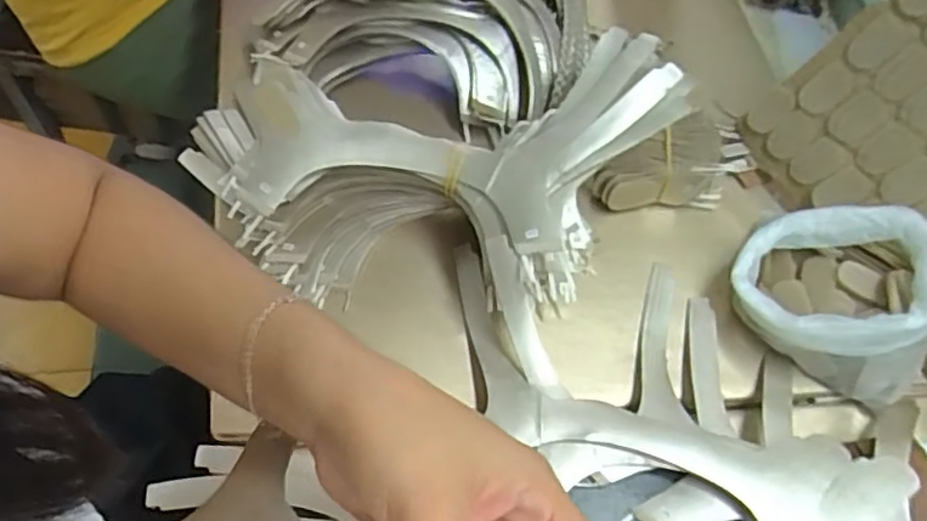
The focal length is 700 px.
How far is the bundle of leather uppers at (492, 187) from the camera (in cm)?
49.6
